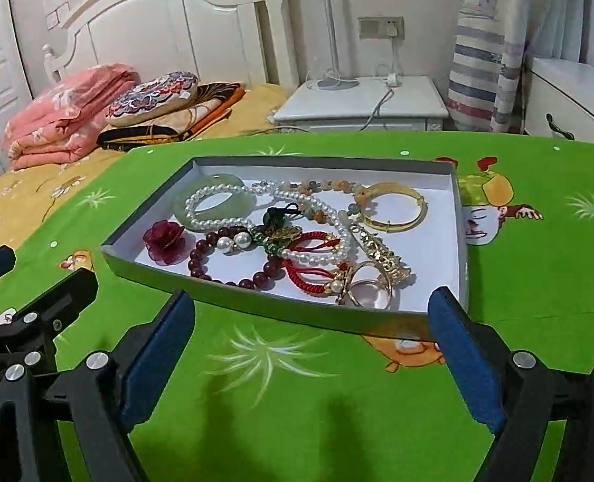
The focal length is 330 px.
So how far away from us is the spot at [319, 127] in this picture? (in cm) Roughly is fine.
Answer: Roughly 94 cm from the viewpoint.
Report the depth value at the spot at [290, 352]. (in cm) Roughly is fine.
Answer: Roughly 20 cm from the viewpoint.
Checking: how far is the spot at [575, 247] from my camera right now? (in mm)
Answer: Depth: 204 mm.
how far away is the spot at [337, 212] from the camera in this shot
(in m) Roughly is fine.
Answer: The camera is 0.27 m from the spot at [337, 212].
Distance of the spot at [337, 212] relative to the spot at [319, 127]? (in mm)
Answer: They're about 734 mm apart.
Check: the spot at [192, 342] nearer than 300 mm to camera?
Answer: Yes.
